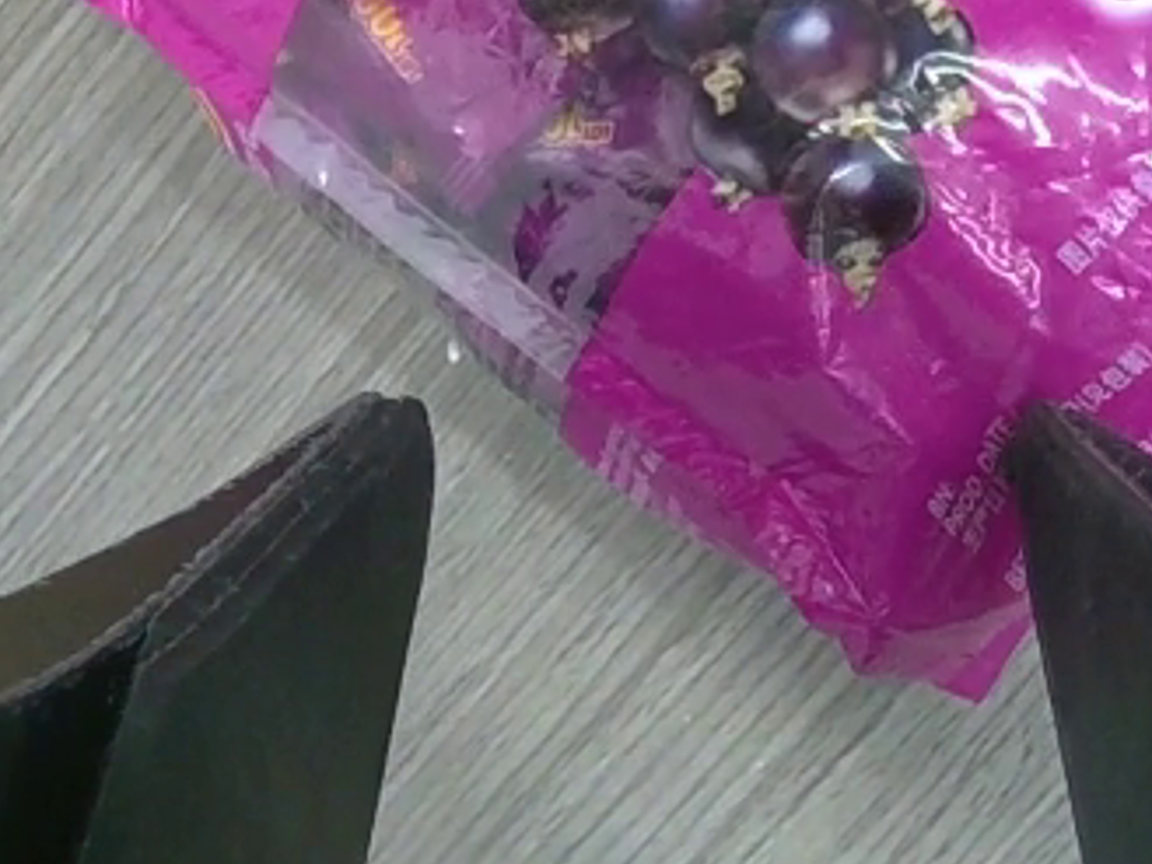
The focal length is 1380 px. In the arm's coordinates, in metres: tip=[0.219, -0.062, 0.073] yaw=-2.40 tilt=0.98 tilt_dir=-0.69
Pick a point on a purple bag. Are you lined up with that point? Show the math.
Purple bag: pixel (870, 33)
Spot straight below the gripper: (722, 434)
Offset right in the image: about 0.017 m
Offset up in the image: about 0.042 m
Image right, in the arm's axes = (cos(yaw), sin(yaw)) = (cos(-2.40), sin(-2.40)) = (-0.737, -0.675)
Image up, in the arm's axes = (-sin(yaw), cos(yaw)) = (0.675, -0.737)
Move = offset right * image right + offset up * image up = 0.017 * (-0.737, -0.675) + 0.042 * (0.675, -0.737) = (0.016, -0.042) m
Target = tip + move = (0.219, -0.062) + (0.016, -0.042) = (0.235, -0.104) m
Length of the move = sqrt(0.016^2 + (-0.042)^2) = 0.045 m
Lined up (within 0.02 m)? 0.045 >= 0.02, so no
